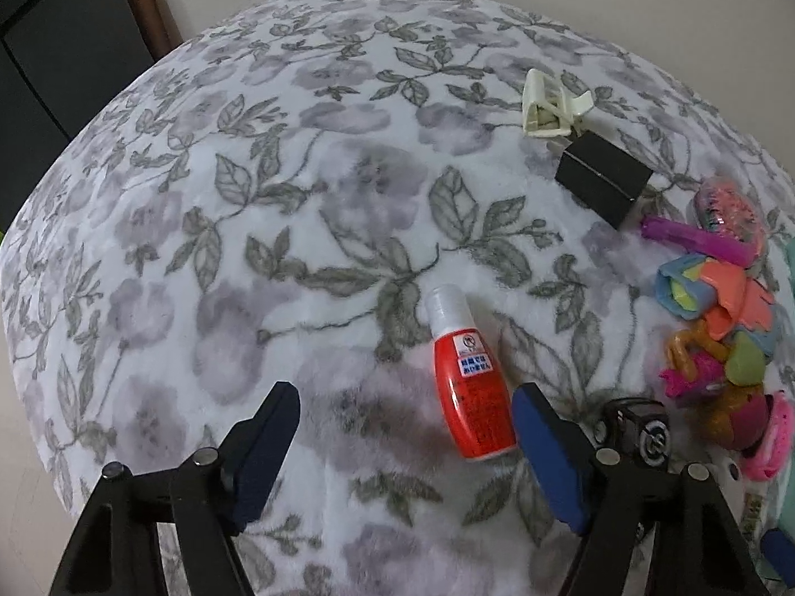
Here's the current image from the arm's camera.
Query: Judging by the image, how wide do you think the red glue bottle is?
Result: about 25 mm
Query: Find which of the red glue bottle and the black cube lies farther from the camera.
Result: the black cube
